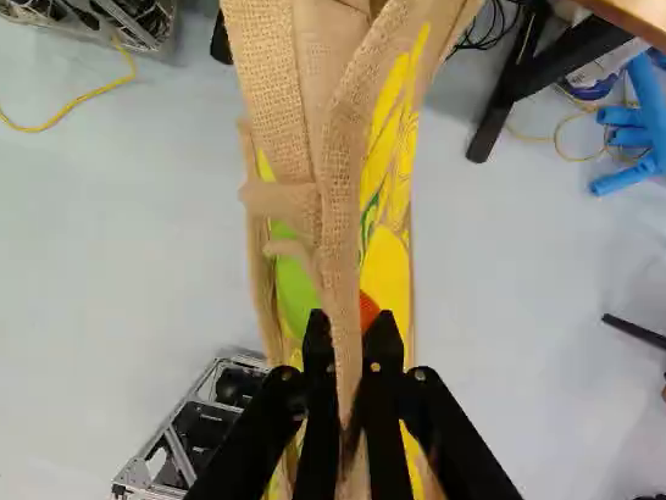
<question>Point (27, 359) — depth?</question>
<answer>That's 1123 mm.</answer>
<question>By how much does the camera's distance to point (654, 226) exceed its distance to point (466, 456)?</question>
<answer>By about 918 mm.</answer>
<question>What's the range from the camera to point (576, 350)?</question>
<answer>That's 1090 mm.</answer>
